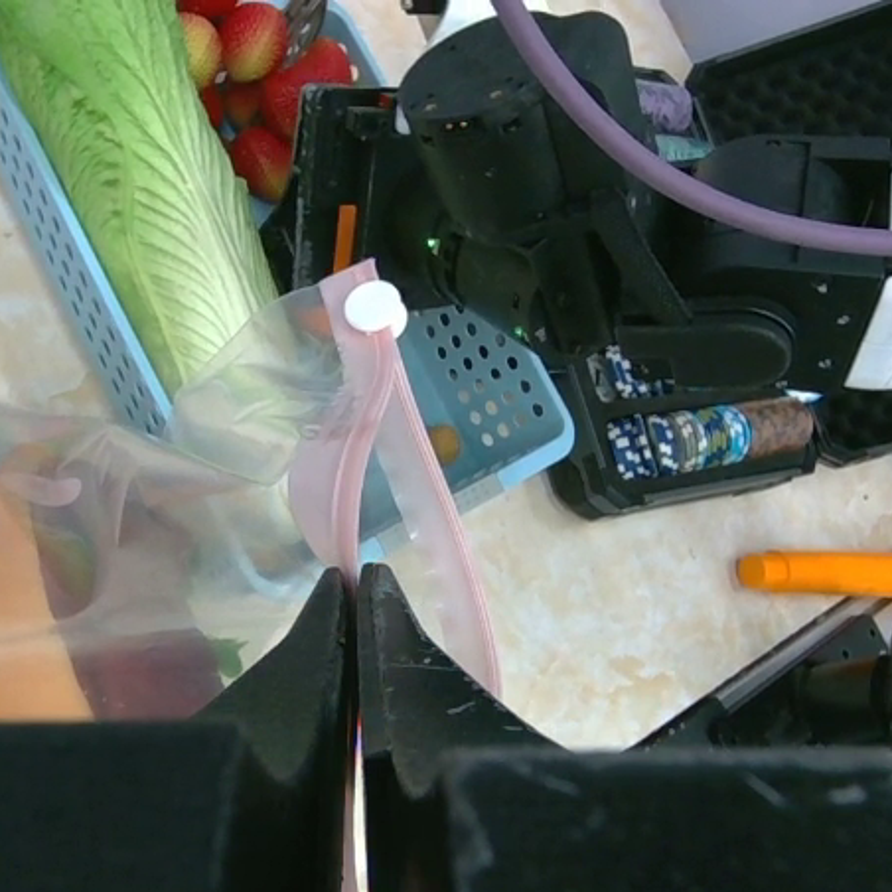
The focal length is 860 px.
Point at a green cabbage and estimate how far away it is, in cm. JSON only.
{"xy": [91, 60], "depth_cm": 35.0}
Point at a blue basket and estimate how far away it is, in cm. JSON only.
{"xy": [482, 383], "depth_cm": 48.7}
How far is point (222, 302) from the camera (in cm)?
37.4
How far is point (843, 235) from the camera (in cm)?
24.5
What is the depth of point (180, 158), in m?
0.361
